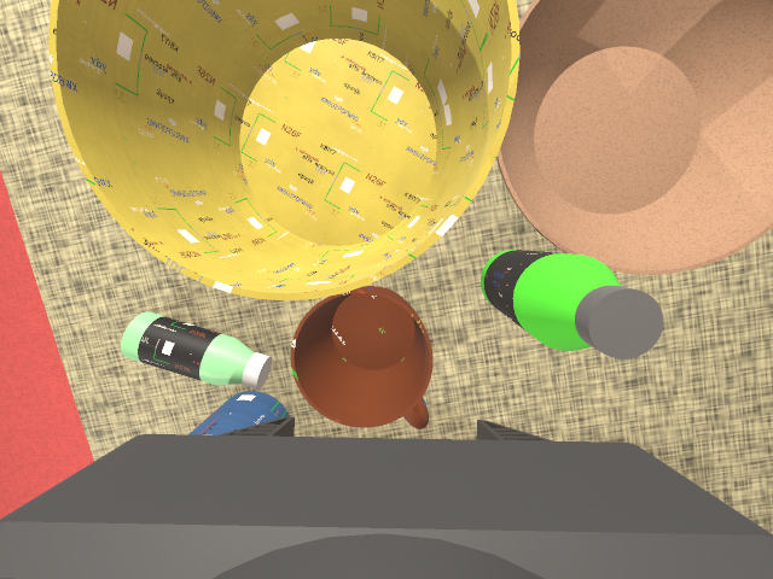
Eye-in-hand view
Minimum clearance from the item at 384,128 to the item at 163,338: 4 inches
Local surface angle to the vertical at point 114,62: 1 deg
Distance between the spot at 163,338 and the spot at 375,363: 7 inches
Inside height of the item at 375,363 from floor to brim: 3 inches
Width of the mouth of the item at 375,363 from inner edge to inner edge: 4 inches
